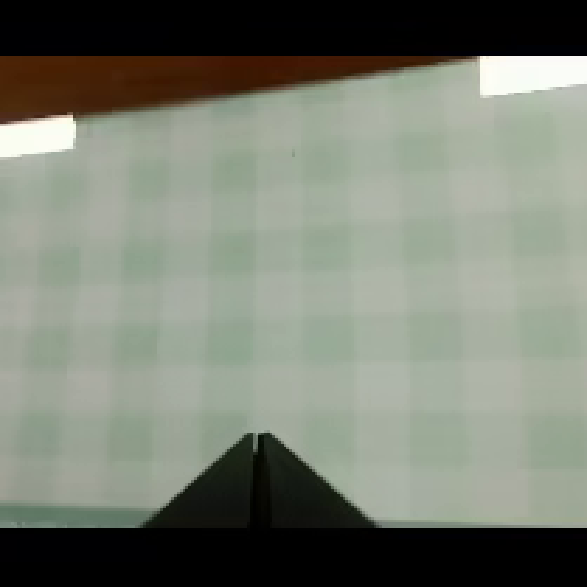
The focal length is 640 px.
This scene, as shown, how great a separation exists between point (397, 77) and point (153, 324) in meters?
0.290

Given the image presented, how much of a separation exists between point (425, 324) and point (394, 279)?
0.140 ft

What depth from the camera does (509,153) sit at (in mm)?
521

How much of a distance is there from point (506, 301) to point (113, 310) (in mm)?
316

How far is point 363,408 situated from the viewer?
0.484 meters

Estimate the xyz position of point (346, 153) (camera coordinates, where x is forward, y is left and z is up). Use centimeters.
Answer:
(54.9, -4.4, 11.7)

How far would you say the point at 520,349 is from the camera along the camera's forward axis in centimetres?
47.8

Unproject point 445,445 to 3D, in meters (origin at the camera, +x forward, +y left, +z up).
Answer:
(0.468, -0.109, -0.110)

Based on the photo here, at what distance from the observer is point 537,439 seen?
46.1 cm

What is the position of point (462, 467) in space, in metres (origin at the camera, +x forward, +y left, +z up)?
(0.463, -0.120, -0.124)

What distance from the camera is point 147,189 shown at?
0.573m

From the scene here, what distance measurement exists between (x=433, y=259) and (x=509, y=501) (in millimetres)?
184

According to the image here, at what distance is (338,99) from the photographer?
0.563 m

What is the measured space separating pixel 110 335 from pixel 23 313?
0.089 m

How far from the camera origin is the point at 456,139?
0.533 meters

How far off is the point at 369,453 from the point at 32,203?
0.377 m

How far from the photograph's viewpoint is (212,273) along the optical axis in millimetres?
538

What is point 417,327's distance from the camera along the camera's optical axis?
495 millimetres
